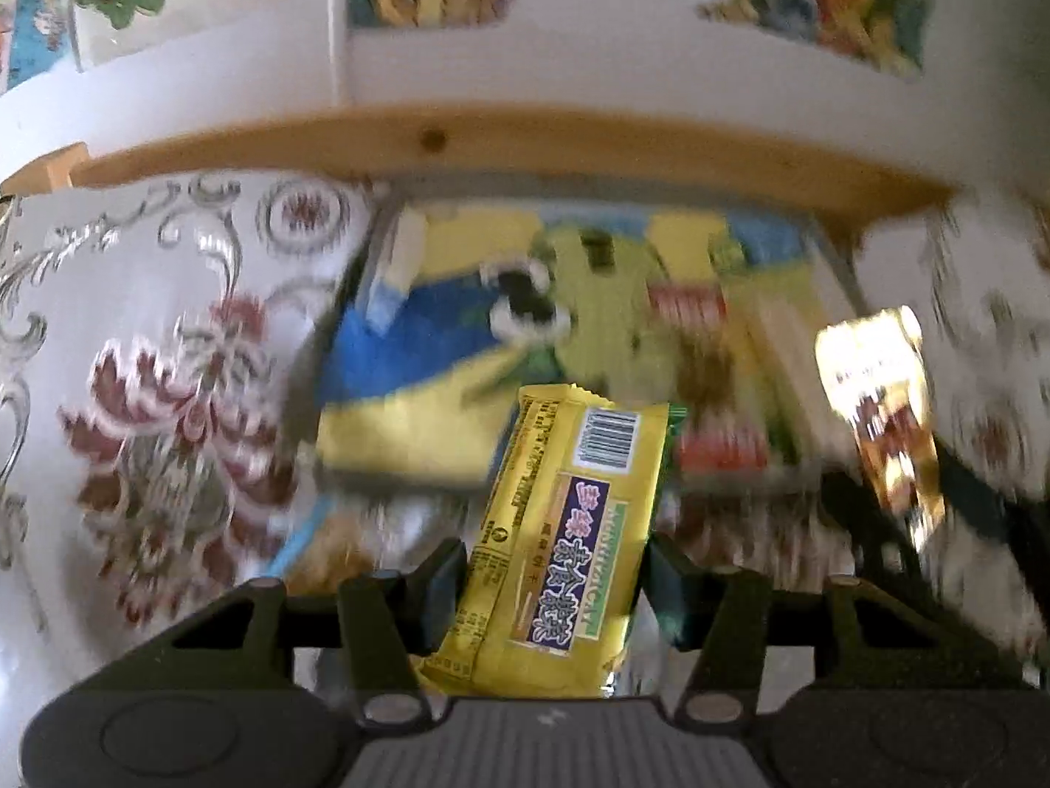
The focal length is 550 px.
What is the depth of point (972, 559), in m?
0.271
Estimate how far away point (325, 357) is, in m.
0.313
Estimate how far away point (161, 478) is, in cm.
24.6
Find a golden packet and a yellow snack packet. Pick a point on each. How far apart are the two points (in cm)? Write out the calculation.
Golden packet: pixel (871, 359), depth ≈ 17.4 cm
Yellow snack packet: pixel (543, 612), depth ≈ 13.6 cm
Offset in the image plane ≈ 13.8 cm
Depth offset = 17.4 - 13.6 = 3.8 cm
Straight-line distance = √(offset in the image plane² + depth offset²) = √(13.8² + 3.8²) = 14.3 cm
